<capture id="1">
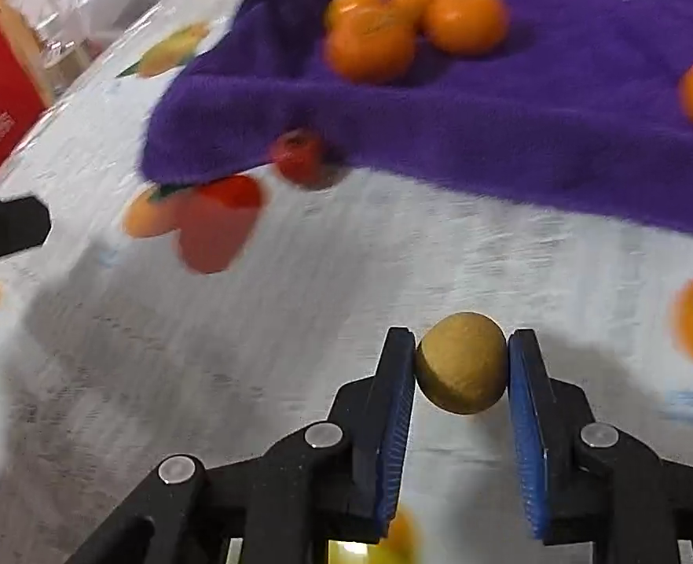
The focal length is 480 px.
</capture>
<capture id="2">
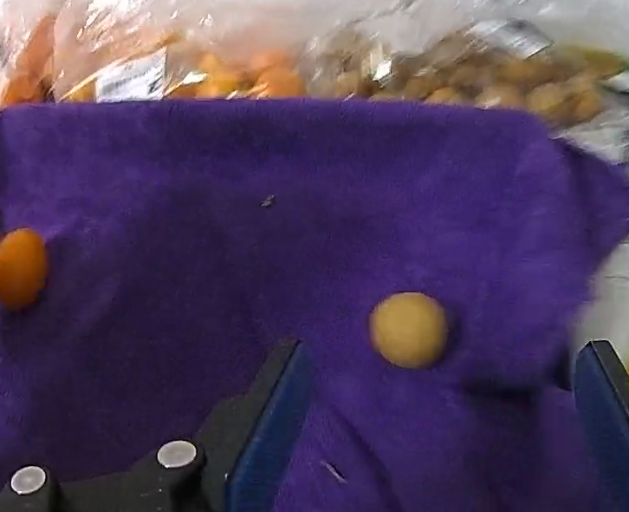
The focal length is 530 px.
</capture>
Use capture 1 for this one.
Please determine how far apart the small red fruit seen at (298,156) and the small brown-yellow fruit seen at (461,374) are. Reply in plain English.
The distance is about 0.119 m.
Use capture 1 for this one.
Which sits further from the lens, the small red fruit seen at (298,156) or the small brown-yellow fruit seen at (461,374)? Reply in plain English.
I think the small red fruit.
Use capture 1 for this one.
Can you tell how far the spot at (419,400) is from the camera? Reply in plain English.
It's roughly 0.143 m from the lens.
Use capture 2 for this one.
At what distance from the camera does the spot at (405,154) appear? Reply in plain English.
It's roughly 0.241 m from the lens.
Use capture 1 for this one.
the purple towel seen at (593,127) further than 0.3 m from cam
No.
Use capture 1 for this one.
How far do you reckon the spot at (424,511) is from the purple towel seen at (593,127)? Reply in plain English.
~0.129 m
